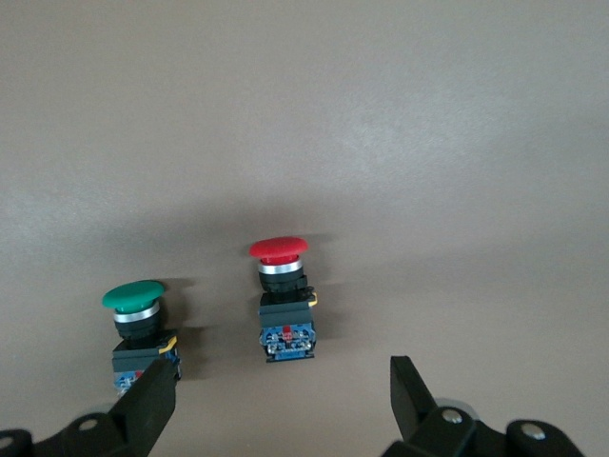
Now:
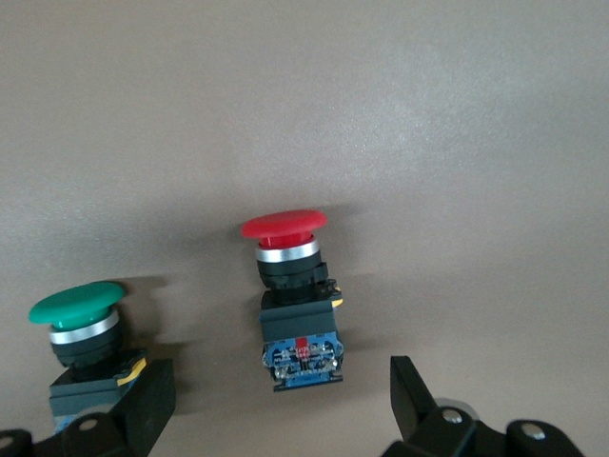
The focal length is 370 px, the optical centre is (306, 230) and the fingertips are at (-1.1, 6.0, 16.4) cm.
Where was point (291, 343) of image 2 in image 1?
[279, 329]
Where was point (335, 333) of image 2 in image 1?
[310, 324]
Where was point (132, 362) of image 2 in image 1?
[168, 338]
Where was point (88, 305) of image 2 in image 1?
[140, 297]
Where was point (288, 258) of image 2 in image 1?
[280, 271]
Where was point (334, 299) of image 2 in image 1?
[310, 301]
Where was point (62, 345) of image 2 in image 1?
[122, 323]
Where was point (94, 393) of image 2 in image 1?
[141, 358]
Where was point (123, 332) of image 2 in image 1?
[162, 318]
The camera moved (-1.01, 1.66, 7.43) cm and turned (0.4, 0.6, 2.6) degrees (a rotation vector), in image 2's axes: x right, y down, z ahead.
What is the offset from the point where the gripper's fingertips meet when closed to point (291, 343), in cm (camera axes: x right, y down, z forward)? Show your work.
In image 1: (279, 329)
Lens distortion: small
Corrected for the turn = (279, 329) rotated by (-0.4, -0.6, -2.6) degrees = (280, 333)
Disparity in x = 280 - 291 = -11 px
Pixels from centre = 280 - 306 = -26 px
Depth = (focal length × move right - pixels from centre × move ahead) / disparity = (370 × (-1.01) - (-26) × 7.43) / (-11) = (-373.7 - (-193.18)) / (-11) = -180.52 / (-11) = 16.4 cm
Right of the camera = (x - centre x) × depth / focal length = (291 - 306) × 16.4 / 370 = -0.7 cm
Down from the camera = (y - centre y) × depth / focal length = (343 - 230) × 16.4 / 370 = 5.0 cm
Offset = (right, down, depth) - fingertips = (-0.7, 5.0, 16.4) - (-1.1, 6.0, 16.4) = (0.4, -1.0, 0.0) cm
Between the fingers? yes
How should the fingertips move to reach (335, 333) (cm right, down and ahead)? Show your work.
In image 1: (310, 324)
Lens distortion: small
Corrected for the turn = (310, 324) rotated by (-0.4, -0.6, -2.6) degrees = (310, 327)
Disparity in x = 310 - 335 = -25 px
Pixels from centre = 310 - 306 = 4 px
Depth = (focal length × move right - pixels from centre × move ahead) / disparity = (370 × (-1.01) - 4 × 7.43) / (-25) = (-373.7 - 29.72) / (-25) = -403.42 / (-25) = 16.1 cm
Right of the camera = (x - centre x) × depth / focal length = (335 - 306) × 16.1 / 370 = 1.3 cm
Down from the camera = (y - centre y) × depth / focal length = (333 - 230) × 16.1 / 370 = 4.5 cm
Offset = (right, down, depth) - fingertips = (1.3, 4.5, 16.1) - (-1.1, 6.0, 16.4) = (2.4, -1.5, -0.3) cm
Between the fingers? maybe
